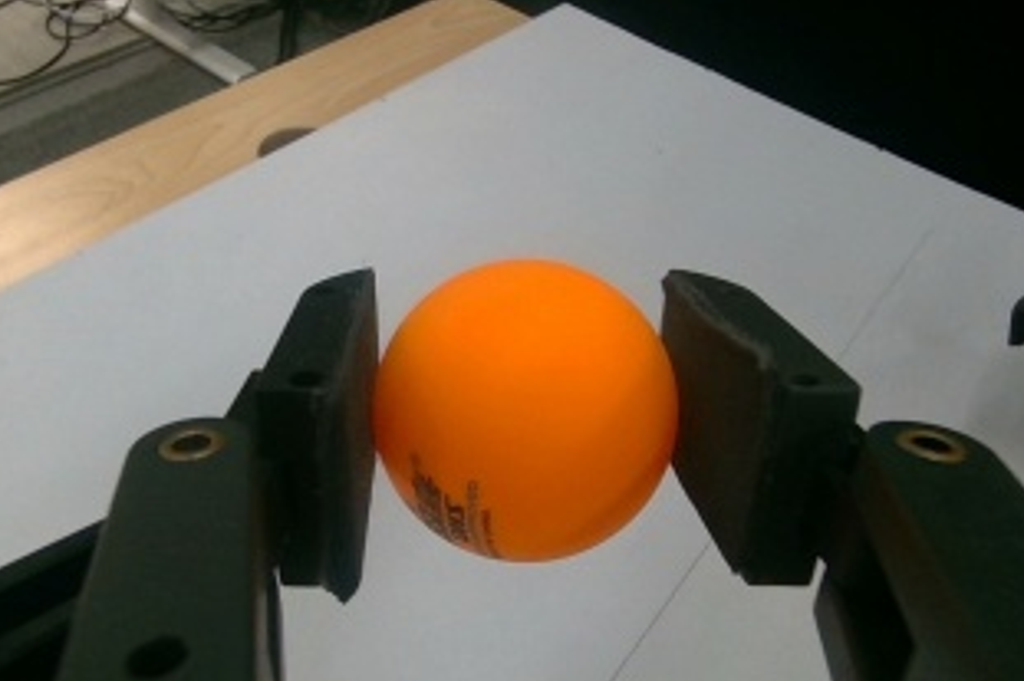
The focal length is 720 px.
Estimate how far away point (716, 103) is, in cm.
46.9
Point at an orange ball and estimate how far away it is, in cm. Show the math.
Location: (525, 399)
Opposite edges: (420, 303), (632, 515)
Apparent size = √((632 - 420)² + (515 - 303)²) = 300 px
Real size ≈ 4.4 cm
Depth = focal length × real size / apparent size = 720 × 4.4 / 300 = 10.6 cm
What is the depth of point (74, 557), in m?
0.074
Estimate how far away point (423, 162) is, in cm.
40.2
